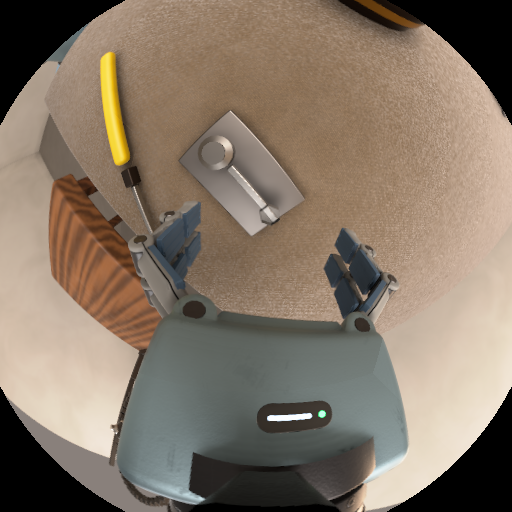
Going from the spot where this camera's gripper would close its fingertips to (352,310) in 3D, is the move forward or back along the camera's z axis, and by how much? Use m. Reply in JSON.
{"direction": "back", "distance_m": 0.040}

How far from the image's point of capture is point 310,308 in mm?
380

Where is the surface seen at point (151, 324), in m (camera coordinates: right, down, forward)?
(-0.360, 0.236, 0.488)

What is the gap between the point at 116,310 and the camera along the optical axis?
18.62 inches

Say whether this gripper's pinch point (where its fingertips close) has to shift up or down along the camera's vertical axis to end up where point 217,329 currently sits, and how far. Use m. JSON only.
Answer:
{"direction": "down", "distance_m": 0.037}

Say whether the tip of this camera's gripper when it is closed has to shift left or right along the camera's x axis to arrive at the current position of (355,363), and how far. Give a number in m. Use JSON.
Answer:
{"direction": "right", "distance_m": 0.019}

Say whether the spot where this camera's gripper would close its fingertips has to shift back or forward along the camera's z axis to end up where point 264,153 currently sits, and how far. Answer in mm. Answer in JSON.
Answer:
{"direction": "forward", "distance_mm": 43}

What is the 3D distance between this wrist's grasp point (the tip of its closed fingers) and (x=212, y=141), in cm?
13.2

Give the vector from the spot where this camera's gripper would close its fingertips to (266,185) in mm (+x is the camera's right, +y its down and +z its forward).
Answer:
(2, -77, 68)

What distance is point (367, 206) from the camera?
0.231 m

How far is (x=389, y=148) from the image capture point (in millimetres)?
170

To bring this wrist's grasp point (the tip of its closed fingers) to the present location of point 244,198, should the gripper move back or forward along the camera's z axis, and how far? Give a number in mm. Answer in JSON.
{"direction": "forward", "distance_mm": 80}

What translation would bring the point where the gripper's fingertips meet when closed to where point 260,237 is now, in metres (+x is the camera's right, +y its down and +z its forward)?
(-0.004, -0.014, 0.129)

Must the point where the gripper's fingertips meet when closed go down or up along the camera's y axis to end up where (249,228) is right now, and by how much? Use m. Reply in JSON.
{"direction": "up", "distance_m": 0.025}

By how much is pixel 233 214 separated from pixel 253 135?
4.48 inches

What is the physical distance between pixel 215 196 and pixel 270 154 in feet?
0.308

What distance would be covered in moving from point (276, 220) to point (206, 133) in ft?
0.489

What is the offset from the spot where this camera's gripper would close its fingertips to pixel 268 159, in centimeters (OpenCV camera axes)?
(0.4, -10.6, 4.7)

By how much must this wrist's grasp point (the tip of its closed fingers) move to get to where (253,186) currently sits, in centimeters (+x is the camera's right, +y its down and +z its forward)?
(-1.5, -7.6, 7.0)

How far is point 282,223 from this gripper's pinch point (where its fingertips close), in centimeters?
12.1
